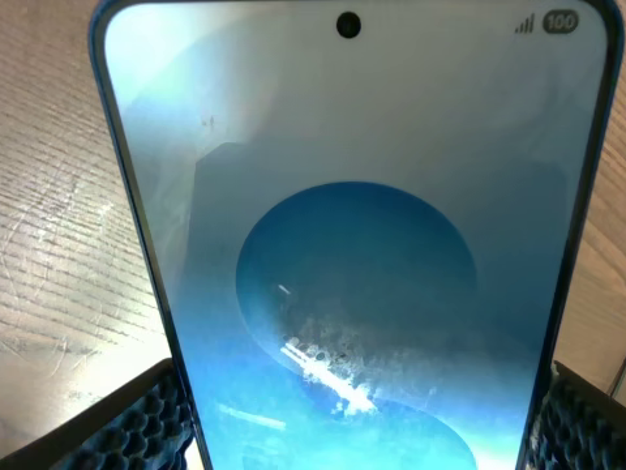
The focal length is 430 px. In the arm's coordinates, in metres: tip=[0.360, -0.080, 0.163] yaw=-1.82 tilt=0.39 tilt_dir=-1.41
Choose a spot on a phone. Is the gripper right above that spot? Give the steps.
Phone: at (356, 137)
Where the gripper would land: (360, 385)
Error right in the picture ≈ -0.006 m
Error up in the picture ≈ 0.055 m
Picture right, in the arm's axes = (cos(yaw), sin(yaw)) = (cos(-1.82), sin(-1.82)) = (-0.247, -0.969)
Picture up, in the arm's axes = (-sin(yaw), cos(yaw)) = (0.969, -0.247)
Move = error right · picture right + error up · picture up = -0.006 · (-0.247, -0.969) + 0.055 · (0.969, -0.247) = (0.055, -0.008) m
Goal = tip + move = (0.360, -0.080) + (0.055, -0.008) = (0.415, -0.088) m
Distance to move = √(0.055² + (-0.008)²) = 0.056 m
Lined up (within 0.02 m)? 0.056 ≥ 0.02, so no
